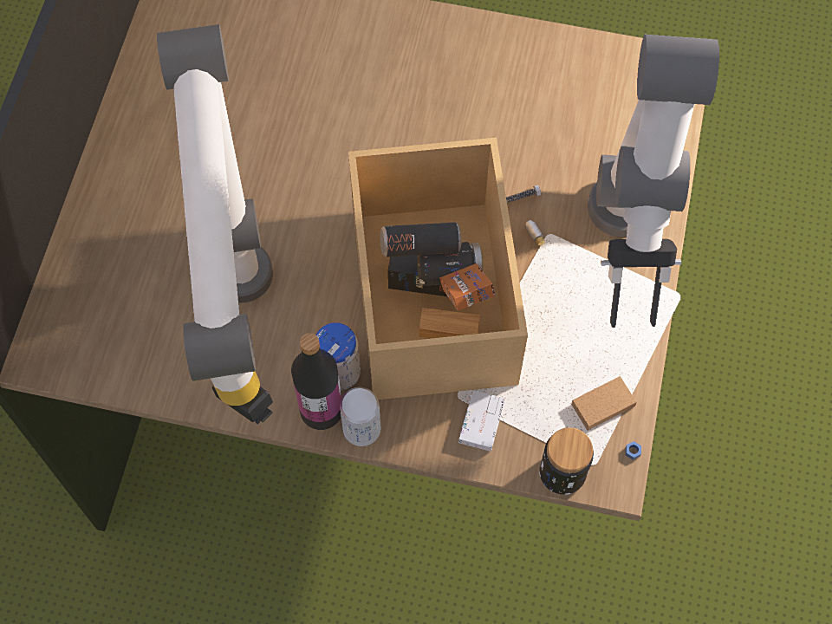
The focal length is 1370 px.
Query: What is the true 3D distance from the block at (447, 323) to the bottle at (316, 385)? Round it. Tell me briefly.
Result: I'd say 0.3 m.
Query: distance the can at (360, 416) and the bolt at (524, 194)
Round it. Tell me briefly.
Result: They're about 0.6 m apart.
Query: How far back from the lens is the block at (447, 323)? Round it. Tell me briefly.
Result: Depth: 2.4 m.
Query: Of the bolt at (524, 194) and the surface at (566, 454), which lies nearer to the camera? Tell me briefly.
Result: The surface at (566, 454), by the look of it.
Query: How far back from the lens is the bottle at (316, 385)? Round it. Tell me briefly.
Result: About 2.2 m.
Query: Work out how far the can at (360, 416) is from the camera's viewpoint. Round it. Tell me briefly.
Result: Close to 2.3 m.
